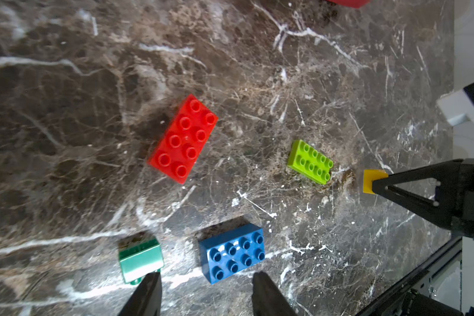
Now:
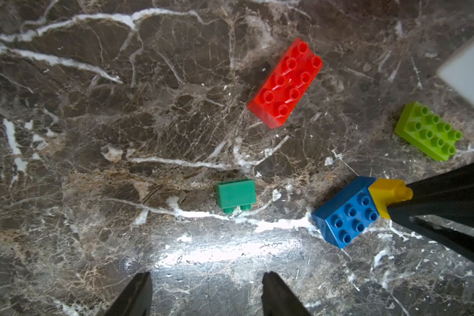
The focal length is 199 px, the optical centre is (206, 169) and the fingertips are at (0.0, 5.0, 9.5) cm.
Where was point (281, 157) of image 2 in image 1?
[190, 208]
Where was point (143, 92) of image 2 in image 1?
[4, 165]
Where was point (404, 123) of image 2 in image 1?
[293, 157]
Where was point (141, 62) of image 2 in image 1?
out of view
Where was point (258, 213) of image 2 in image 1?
[171, 270]
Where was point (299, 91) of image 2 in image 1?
[195, 149]
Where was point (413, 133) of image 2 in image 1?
[300, 166]
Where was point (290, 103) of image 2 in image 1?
[188, 163]
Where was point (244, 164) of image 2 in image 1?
[150, 224]
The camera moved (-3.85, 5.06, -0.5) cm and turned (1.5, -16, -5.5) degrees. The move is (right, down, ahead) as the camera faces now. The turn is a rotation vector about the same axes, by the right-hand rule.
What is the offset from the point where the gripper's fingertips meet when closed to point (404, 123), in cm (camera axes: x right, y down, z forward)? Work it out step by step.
Match in image 1: (293, 157)
Lens distortion: small
With the camera's turn undone = (293, 157) rotated by (-1.5, 16, 5.5) degrees = (371, 173)
Shift in y = 173 - 123 = 50 px
Pixels from centre = 173 - 169 = 4 px
Depth = (focal length * move down - pixels from centre * move ahead) / shift = (199 * 5.06 - 4 * (-0.5)) / 50 = (1006.94 - (-2)) / 50 = 1008.94 / 50 = 20.2 cm
Right of the camera: about 20.3 cm
Down from the camera: about -4.5 cm
From the fingertips = (right, down, depth) - fingertips = (20.3, -4.5, 20.2) - (0.0, 5.0, 9.5) = (20.3, -9.5, 10.7) cm
Between the fingers? no
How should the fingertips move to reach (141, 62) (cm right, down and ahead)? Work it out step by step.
Match in image 1: out of view, so can't triangulate
Depth by eye: about 16.5 cm
Right of the camera: about -5.3 cm
Down from the camera: about -8.4 cm
From the fingertips = (right, down, depth) - fingertips = (-5.3, -8.4, 16.5) - (0.0, 5.0, 9.5) = (-5.3, -13.4, 7.0) cm
Between the fingers? no
